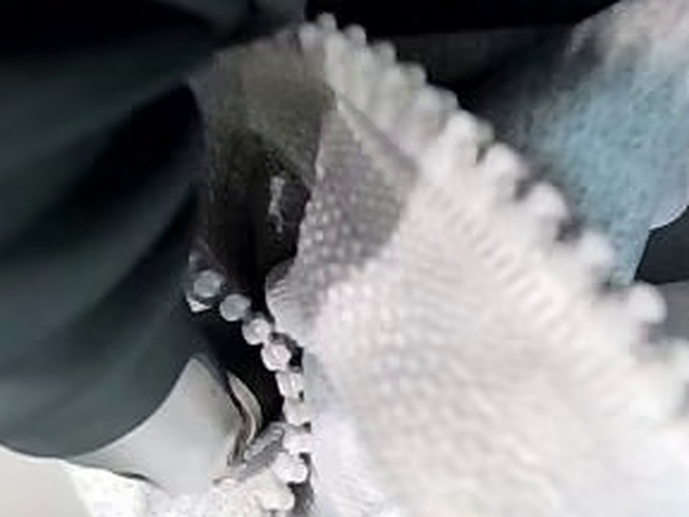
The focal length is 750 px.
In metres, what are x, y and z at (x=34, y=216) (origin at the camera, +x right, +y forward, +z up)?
(-0.022, 0.054, 0.003)

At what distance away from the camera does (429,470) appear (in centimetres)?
7.8

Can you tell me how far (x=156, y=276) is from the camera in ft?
0.224

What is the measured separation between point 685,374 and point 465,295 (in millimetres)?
21

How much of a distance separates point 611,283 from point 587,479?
0.76 inches

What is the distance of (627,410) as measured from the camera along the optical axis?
0.228 feet

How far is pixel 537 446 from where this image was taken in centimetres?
7.3

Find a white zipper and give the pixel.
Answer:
(470, 350)

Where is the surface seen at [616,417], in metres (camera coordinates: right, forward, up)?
(0.026, 0.070, -0.015)

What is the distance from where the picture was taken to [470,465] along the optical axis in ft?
0.248

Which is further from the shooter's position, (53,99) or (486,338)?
(486,338)

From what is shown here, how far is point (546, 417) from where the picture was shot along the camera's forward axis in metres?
0.072

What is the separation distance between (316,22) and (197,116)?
0.051 ft

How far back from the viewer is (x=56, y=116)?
0.050 meters

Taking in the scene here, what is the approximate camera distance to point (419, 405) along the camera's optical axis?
0.077 m
